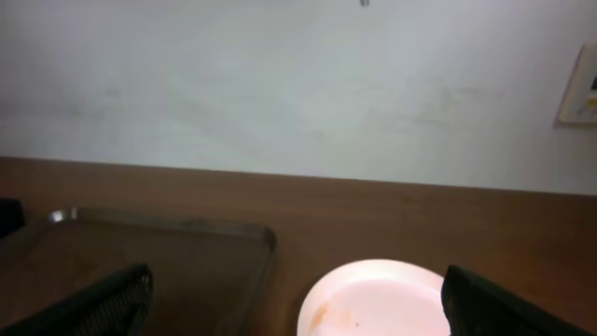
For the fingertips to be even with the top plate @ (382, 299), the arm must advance 17 centimetres.
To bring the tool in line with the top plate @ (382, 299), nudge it right.
